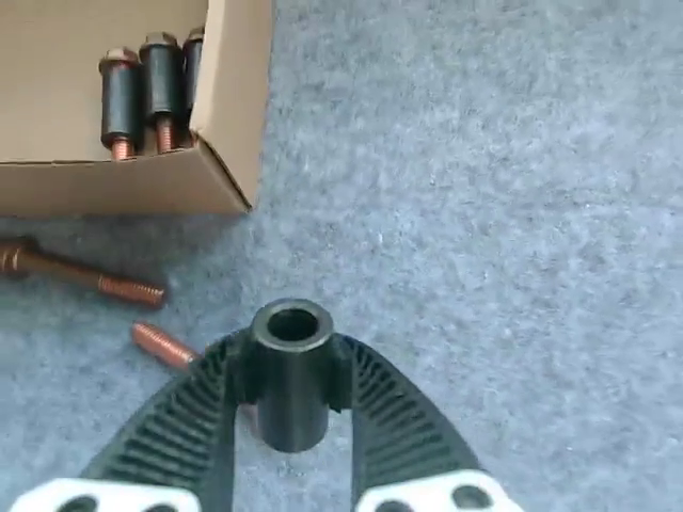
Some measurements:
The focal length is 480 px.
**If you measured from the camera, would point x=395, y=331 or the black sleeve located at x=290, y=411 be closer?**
The black sleeve located at x=290, y=411

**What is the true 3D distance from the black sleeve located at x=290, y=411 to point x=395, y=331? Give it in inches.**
3 inches

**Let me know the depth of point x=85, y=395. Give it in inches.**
8 inches

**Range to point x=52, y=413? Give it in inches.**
8 inches

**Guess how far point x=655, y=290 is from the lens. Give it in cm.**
19 centimetres

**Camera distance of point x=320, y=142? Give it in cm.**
22 centimetres

